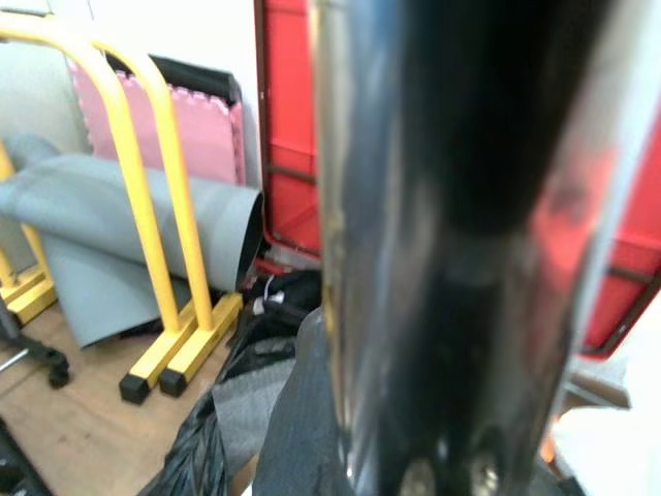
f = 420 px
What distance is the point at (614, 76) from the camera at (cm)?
From the lens, the point at (614, 76) is about 7.8 cm away.
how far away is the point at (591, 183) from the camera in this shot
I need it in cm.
The point at (591, 183) is at a depth of 6.3 cm.
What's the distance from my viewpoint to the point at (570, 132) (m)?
Looking through the camera, the point at (570, 132) is about 0.060 m away.
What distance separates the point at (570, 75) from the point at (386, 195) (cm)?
Measured point to point, the point at (570, 75) and the point at (386, 195) are 3.1 cm apart.
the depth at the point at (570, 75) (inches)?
The point at (570, 75) has a depth from the camera of 2.4 in.
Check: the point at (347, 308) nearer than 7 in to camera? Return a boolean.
True
